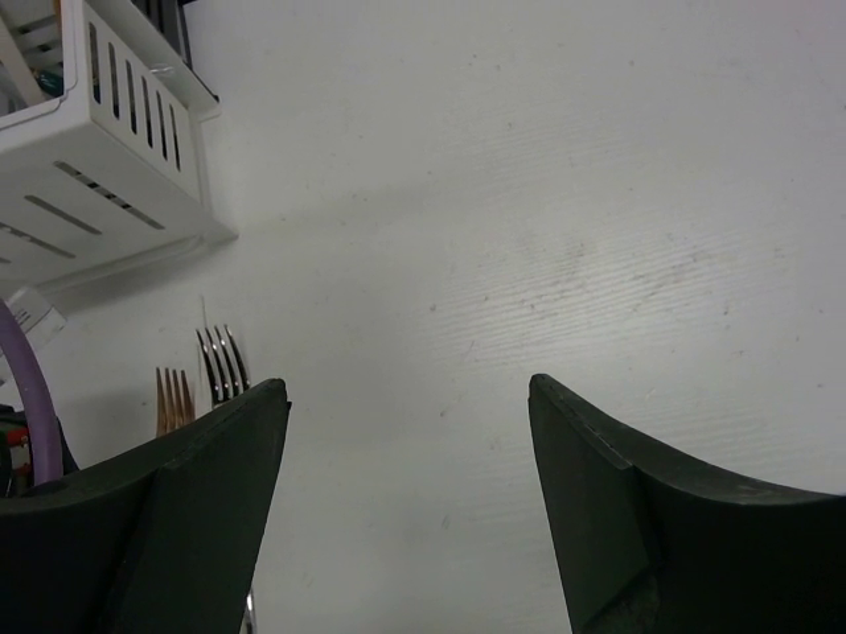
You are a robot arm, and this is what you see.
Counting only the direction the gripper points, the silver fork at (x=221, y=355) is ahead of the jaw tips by 11 centimetres.
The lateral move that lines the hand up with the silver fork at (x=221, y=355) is 12 centimetres to the left.
